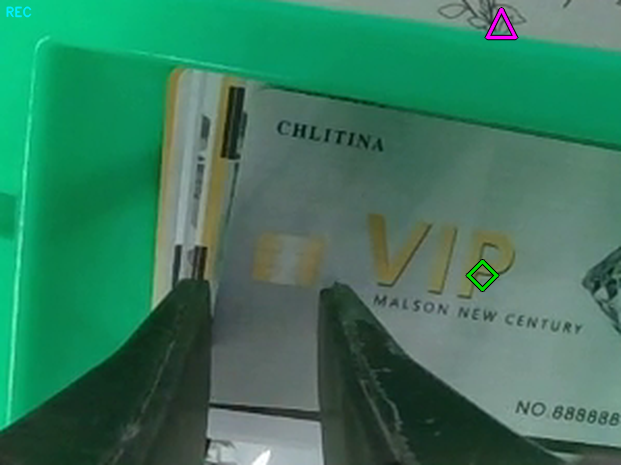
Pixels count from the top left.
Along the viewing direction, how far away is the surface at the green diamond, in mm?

151 mm

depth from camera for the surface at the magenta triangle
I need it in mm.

177 mm

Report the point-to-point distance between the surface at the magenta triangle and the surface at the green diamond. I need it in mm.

55 mm

